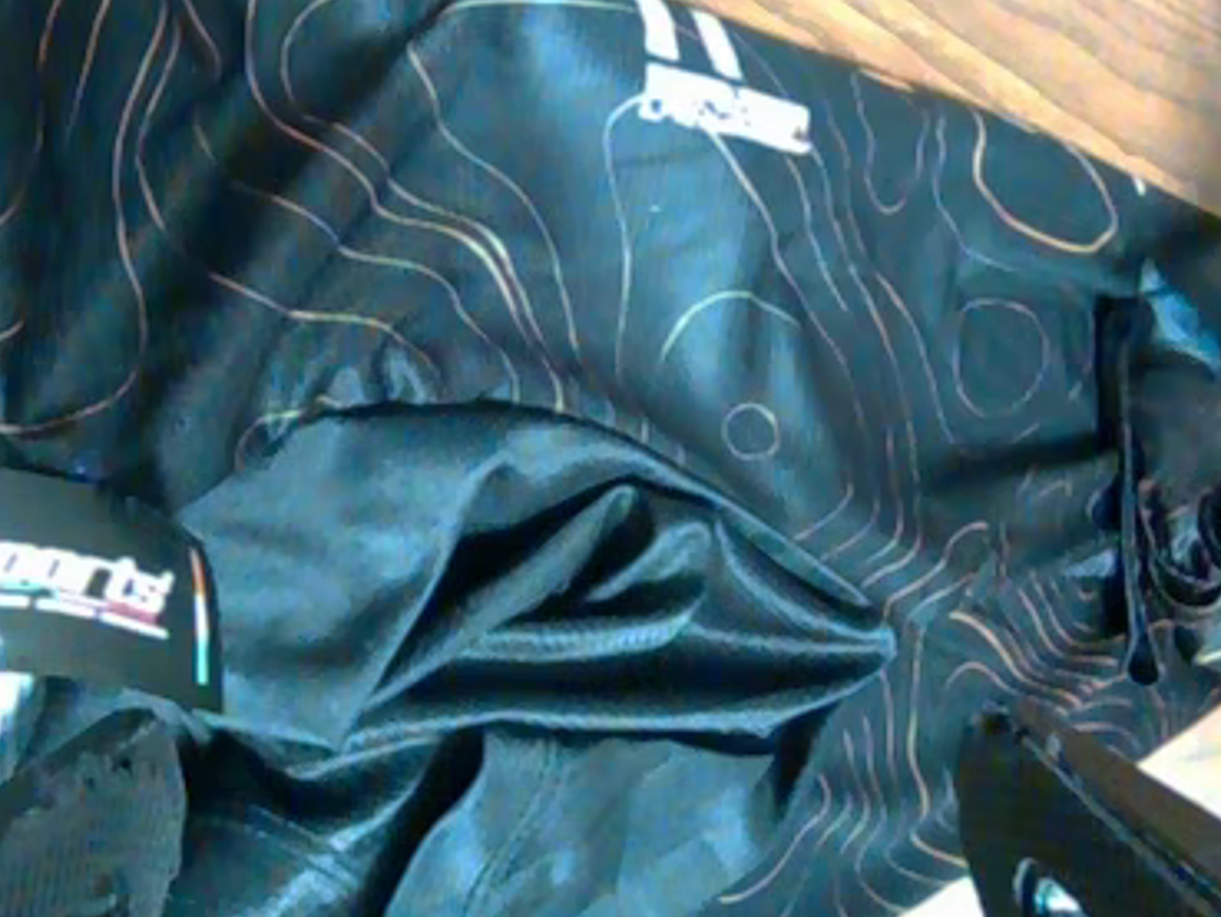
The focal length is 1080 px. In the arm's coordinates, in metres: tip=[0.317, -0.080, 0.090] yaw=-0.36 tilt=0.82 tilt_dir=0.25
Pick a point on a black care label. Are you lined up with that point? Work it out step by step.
Black care label: pixel (8, 574)
Going straight down, the gripper lands at: (230, 613)
Gap right in the picture ≈ -0.026 m
Gap up in the picture ≈ 0.007 m
Picture right, in the arm's axes = (cos(yaw), sin(yaw)) = (cos(-0.36), sin(-0.36)) = (0.936, -0.352)
Picture up, in the arm's axes = (-sin(yaw), cos(yaw)) = (0.352, 0.936)
Move = gap right * picture right + gap up * picture up = -0.026 * (0.936, -0.352) + 0.007 * (0.352, 0.936) = (-0.022, 0.016) m
Goal = tip + move = (0.317, -0.080) + (-0.022, 0.016) = (0.295, -0.064) m
Distance to move = sqrt((-0.022)^2 + 0.016^2) = 0.027 m
Lined up (within 0.02 m)? 0.027 >= 0.02, so no
